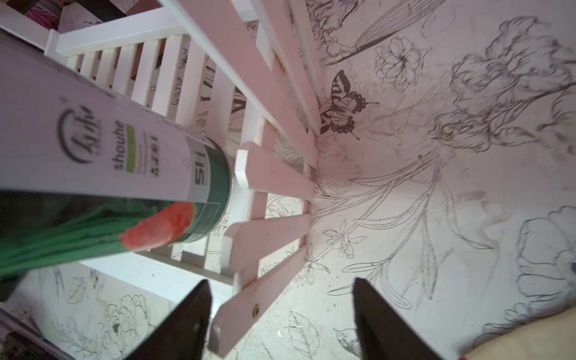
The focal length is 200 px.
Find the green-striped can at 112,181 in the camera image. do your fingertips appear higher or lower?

lower

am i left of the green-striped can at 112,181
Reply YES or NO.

NO

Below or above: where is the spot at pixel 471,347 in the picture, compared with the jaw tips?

below

